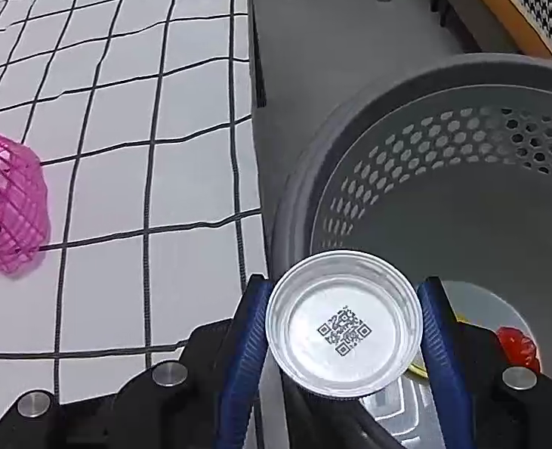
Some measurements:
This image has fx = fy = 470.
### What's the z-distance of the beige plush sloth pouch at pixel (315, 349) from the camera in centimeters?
No beige plush sloth pouch in view, so I can't say.

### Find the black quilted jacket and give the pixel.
There isn't a black quilted jacket in this view.

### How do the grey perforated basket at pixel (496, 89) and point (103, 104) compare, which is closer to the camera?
point (103, 104)

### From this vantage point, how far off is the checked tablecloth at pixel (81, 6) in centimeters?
28.2 cm

